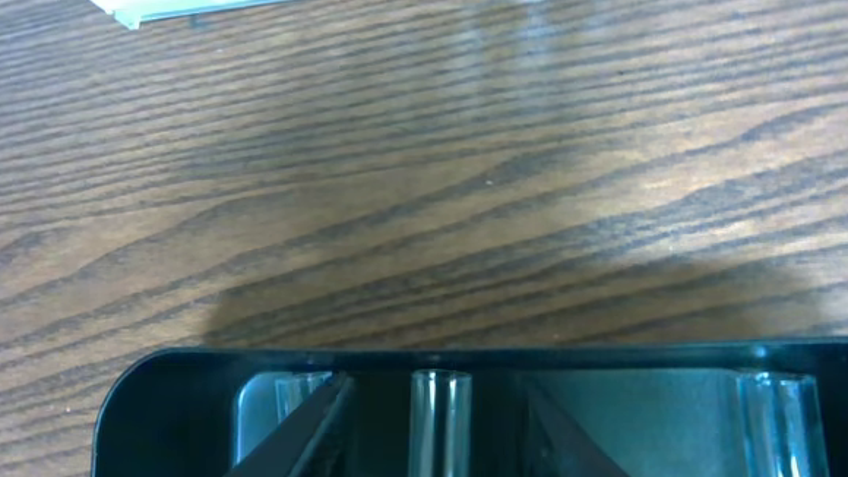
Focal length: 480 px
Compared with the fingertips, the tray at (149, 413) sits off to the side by 69 mm to the left.
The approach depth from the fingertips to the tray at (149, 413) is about 9 mm.
